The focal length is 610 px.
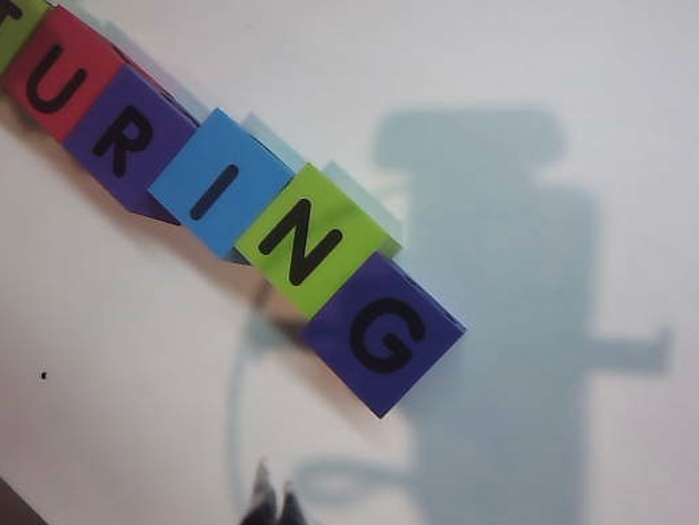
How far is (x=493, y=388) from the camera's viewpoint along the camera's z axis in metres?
0.29

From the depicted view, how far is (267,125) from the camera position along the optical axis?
1.068 feet

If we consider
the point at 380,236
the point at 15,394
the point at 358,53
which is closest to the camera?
the point at 380,236

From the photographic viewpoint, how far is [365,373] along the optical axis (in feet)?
0.83

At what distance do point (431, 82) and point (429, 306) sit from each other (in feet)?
0.41

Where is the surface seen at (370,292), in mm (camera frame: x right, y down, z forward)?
(9, 12, 256)

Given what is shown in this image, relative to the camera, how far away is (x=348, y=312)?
0.26 metres

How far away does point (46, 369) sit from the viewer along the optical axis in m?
0.34

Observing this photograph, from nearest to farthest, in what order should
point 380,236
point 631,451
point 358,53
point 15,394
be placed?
point 380,236 < point 631,451 < point 358,53 < point 15,394

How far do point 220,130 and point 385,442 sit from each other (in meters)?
0.17

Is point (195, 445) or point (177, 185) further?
point (195, 445)

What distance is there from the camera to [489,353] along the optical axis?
0.29m

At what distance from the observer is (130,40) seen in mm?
346

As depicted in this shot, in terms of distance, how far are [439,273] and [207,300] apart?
12.4 cm

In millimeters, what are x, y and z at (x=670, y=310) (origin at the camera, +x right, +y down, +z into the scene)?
(144, 22, 280)

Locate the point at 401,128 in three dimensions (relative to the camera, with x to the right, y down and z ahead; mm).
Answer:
(27, -68, 311)

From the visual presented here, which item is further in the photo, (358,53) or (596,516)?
(358,53)

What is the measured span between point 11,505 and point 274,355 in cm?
104.7

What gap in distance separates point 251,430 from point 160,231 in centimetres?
11.8

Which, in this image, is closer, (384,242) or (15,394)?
(384,242)

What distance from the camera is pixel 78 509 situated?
1.086 feet

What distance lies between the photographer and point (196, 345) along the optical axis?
1.065 feet

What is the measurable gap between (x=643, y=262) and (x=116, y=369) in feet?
0.90
